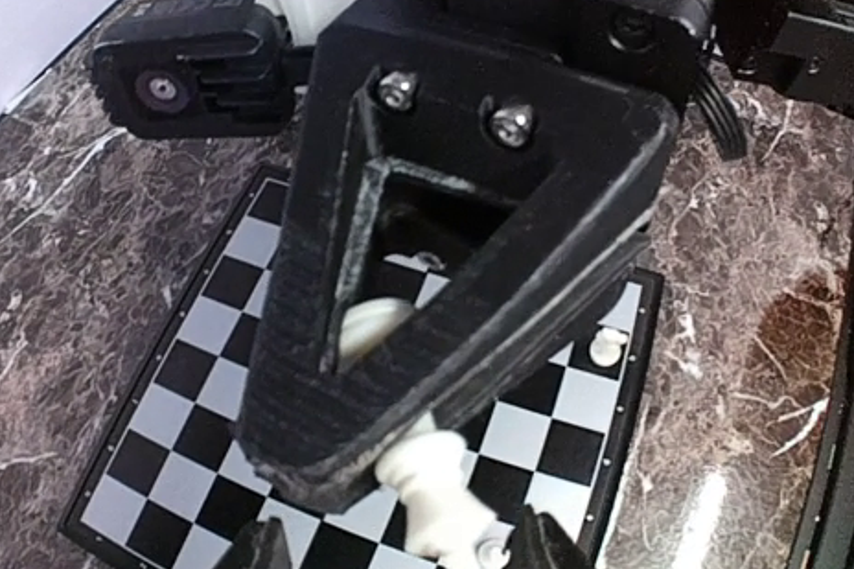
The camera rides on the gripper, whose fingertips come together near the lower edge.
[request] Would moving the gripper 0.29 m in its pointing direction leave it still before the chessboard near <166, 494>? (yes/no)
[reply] No
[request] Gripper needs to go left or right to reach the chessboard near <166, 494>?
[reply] For the chessboard near <166, 494>, it's left.
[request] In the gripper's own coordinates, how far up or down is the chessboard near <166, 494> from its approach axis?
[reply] You'd move 0.184 m down.
